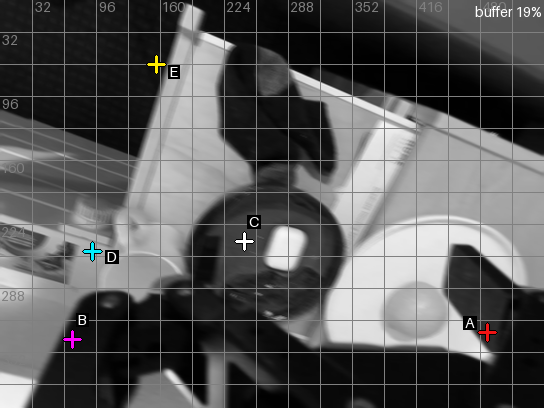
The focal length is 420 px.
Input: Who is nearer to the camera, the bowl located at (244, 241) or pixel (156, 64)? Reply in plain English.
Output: The bowl located at (244, 241) is closer to the camera.
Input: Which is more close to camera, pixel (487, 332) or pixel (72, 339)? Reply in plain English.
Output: Pretty sure it's pixel (72, 339).
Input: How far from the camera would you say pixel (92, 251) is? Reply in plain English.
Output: I'd estimate 63.8 cm.
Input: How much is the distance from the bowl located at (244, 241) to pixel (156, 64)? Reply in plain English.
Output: That's roughly 75.6 cm.
